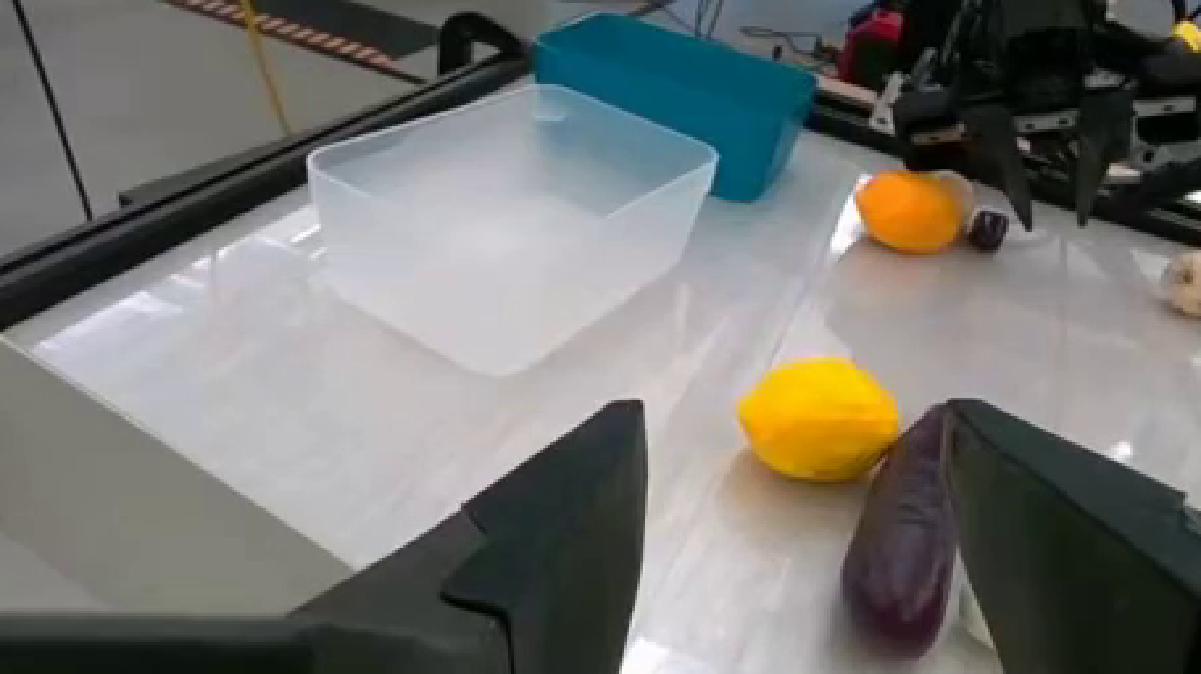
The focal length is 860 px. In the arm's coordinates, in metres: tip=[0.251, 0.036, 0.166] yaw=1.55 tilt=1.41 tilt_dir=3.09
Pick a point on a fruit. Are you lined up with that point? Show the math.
Fruit: at (820, 414)
Spot straight below the gripper: below the picture
Gap right in the picture ≈ 0.058 m
Gap up in the picture ≈ 0.191 m
Picture right, in the arm's axes = (cos(yaw), sin(yaw)) = (cos(1.55), sin(1.55)) = (0.021, 1.000)
Picture up, in the arm's axes = (-sin(yaw), cos(yaw)) = (-1.000, 0.021)
Move = gap right × picture right + gap up × picture up = 0.058 × (0.021, 1.000) + 0.191 × (-1.000, 0.021) = (-0.190, 0.062) m
New position = tip + move = (0.251, 0.036) + (-0.190, 0.062) = (0.061, 0.098) m
Distance to move = √((-0.190)² + 0.062²) = 0.200 m
Lined up (within 0.02 m)? 0.200 ≥ 0.02, so no
